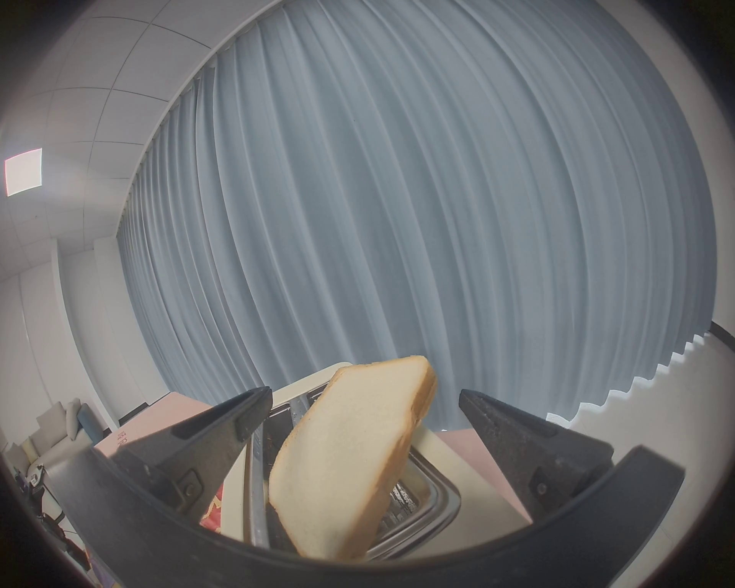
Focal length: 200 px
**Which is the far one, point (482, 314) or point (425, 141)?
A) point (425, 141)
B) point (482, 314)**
B)

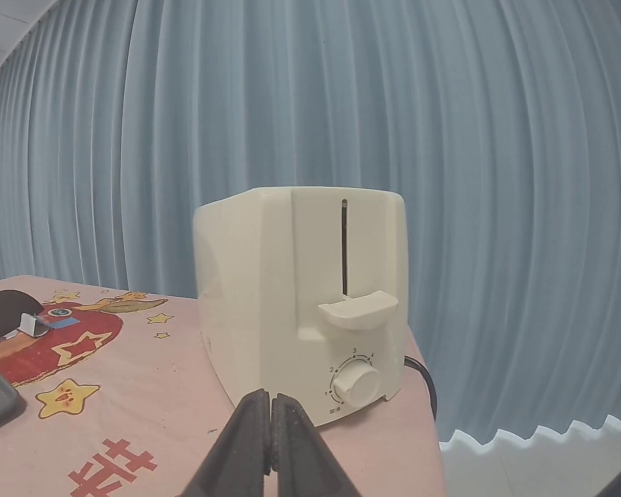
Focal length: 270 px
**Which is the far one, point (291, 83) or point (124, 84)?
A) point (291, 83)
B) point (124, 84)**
B)

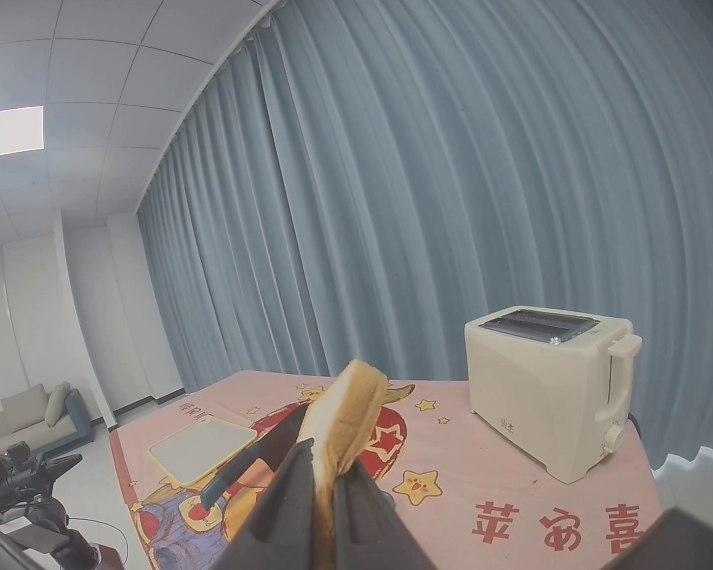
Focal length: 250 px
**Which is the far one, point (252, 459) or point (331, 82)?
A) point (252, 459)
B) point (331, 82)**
B)

